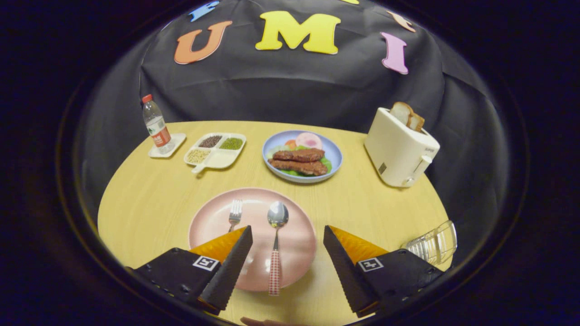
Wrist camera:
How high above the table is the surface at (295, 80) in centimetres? 19.5
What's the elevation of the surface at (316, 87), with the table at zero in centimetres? 17.3
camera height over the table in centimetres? 25.0
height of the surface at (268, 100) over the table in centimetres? 8.2
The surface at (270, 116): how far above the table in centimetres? 0.0
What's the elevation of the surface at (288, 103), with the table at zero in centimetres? 7.6
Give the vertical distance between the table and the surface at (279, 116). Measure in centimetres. 0.0
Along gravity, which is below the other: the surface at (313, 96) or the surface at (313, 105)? surface at (313, 105)
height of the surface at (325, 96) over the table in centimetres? 13.3
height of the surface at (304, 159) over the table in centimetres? 3.8
